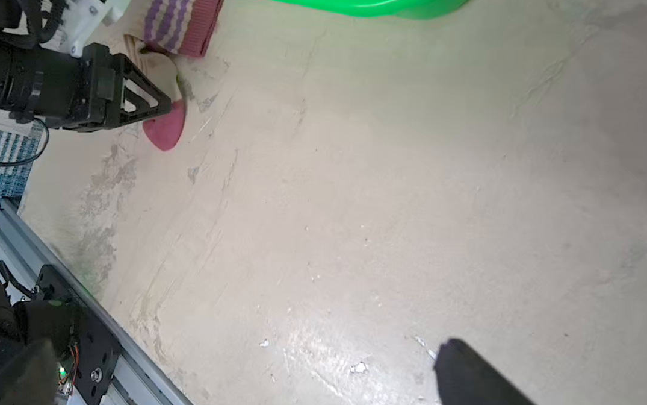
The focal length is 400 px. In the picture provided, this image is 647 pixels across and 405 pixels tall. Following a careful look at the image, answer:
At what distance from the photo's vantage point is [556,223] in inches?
10.44

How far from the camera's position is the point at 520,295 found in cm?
27.0

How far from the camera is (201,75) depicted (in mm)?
419

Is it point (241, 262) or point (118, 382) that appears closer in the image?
point (241, 262)

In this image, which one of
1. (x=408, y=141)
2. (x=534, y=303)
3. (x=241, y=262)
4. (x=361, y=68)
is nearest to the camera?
(x=534, y=303)

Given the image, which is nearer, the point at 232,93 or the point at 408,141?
the point at 408,141

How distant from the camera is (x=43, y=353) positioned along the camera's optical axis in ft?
0.283

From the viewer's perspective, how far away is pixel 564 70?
26.7 cm

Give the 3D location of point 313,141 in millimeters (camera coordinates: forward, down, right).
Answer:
(344, -49, -10)

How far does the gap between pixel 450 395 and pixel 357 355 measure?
21.7 cm

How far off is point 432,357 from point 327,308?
0.075 meters

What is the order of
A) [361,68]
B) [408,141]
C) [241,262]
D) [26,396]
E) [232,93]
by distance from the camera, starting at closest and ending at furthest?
[26,396], [408,141], [361,68], [241,262], [232,93]

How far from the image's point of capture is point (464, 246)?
0.937 ft

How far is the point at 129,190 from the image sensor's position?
458 millimetres

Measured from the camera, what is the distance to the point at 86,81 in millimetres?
313

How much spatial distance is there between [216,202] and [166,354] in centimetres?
14.7

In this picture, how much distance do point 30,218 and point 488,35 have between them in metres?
0.647

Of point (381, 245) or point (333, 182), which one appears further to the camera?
point (333, 182)

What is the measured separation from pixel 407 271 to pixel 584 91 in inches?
5.72

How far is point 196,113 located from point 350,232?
212 millimetres

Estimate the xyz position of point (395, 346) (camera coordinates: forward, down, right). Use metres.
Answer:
(0.301, 0.086, 0.044)

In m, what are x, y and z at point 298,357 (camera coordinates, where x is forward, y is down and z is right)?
(0.334, 0.108, -0.023)

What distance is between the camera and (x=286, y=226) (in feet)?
1.145
